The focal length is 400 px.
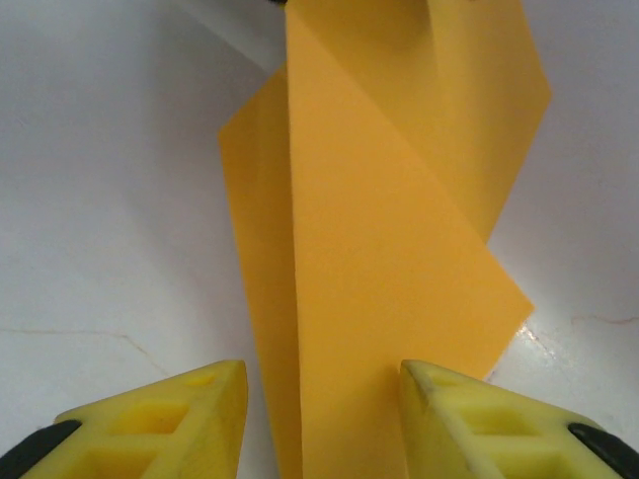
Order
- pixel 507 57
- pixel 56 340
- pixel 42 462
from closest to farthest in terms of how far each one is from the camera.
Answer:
pixel 42 462
pixel 56 340
pixel 507 57

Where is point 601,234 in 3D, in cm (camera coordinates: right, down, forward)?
(10.4, -0.2, 14.6)

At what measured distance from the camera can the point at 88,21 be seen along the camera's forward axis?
0.151 metres

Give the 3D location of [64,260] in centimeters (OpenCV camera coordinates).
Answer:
(-7.7, 0.6, 11.8)

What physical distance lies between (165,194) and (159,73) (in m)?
0.051

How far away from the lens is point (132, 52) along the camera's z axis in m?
0.148

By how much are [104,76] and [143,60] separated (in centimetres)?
1.5

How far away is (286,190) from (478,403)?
3.35 inches

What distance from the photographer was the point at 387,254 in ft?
0.392

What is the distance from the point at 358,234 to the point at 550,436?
0.070 meters

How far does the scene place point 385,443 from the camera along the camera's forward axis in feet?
0.345

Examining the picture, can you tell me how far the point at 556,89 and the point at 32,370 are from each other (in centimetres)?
21.5

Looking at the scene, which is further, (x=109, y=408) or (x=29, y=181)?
(x=29, y=181)

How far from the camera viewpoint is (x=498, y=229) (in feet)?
0.463

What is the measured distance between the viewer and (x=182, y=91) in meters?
0.145

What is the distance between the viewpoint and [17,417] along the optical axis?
0.336 feet

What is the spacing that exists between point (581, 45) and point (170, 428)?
0.222 m

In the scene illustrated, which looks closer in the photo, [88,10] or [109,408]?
[109,408]

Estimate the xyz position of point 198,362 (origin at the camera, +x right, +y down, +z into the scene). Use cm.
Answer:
(-3.4, 3.5, 11.3)

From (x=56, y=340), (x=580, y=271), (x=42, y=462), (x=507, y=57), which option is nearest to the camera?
(x=42, y=462)

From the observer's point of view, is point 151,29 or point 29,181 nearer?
point 29,181

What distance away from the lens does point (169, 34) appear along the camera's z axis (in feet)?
0.504

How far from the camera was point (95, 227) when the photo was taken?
0.403 feet
